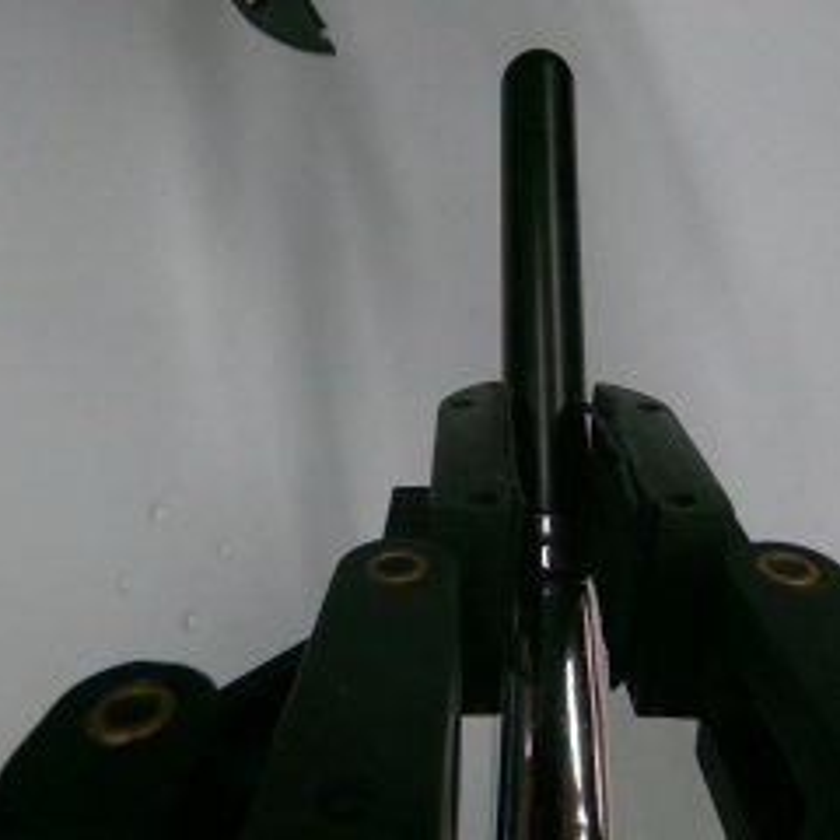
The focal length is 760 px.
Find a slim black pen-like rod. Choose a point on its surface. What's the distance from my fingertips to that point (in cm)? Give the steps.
Where the fingertips would meet: pixel (541, 464), depth ≈ 11.2 cm
Slim black pen-like rod: pixel (540, 236), depth ≈ 9.5 cm
Forward = object depth - fingertip depth = 9.5 - 11.2 = -1.7 cm
Right of the fingertips ≈ -0.1 cm
Down from the fingertips ≈ -2.9 cm
Distance = sqrt(forward^2 + right^2 + down^2) = sqrt((-1.7)^2 + (-0.1)^2 + (-2.9)^2) = 3.4 cm
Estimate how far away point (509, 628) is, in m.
0.075
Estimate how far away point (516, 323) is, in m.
0.094
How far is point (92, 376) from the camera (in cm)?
15.9
